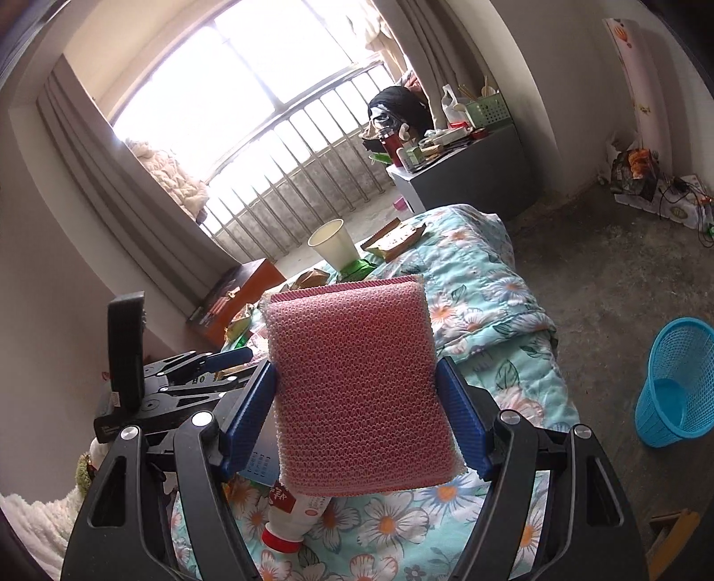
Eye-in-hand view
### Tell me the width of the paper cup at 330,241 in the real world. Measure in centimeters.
6.2 cm

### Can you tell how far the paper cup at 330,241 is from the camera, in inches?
18.2 in

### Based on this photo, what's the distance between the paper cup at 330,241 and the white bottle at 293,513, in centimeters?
40.0 cm

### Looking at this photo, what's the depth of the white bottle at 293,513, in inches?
7.4 in

